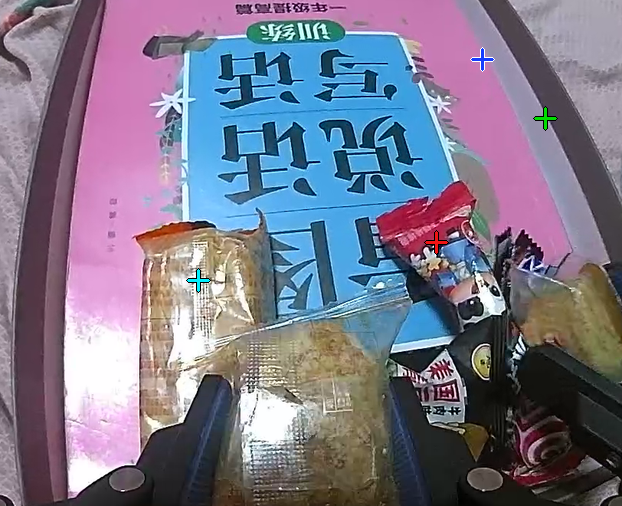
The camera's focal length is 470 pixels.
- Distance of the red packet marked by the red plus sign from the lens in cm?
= 15.9
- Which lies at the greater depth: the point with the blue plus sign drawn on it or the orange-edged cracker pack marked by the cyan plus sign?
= point with the blue plus sign drawn on it
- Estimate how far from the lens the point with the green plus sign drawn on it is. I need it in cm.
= 20.6
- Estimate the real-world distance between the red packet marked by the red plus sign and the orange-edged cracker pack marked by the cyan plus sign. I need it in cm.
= 8.0
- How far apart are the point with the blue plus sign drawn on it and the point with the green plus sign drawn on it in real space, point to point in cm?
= 5.4
